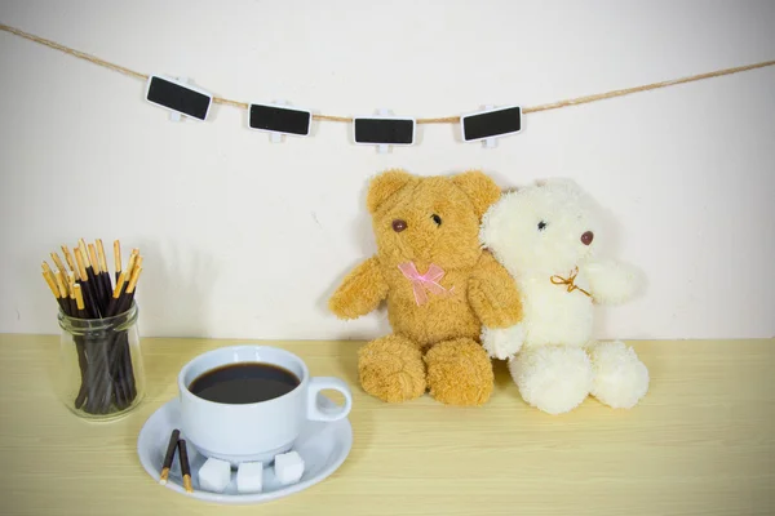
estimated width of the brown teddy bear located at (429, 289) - 0.173m
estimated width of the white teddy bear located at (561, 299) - 0.131m
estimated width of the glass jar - 0.064m
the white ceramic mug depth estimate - 0.737m
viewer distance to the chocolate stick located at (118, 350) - 0.822m
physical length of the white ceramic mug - 0.119m
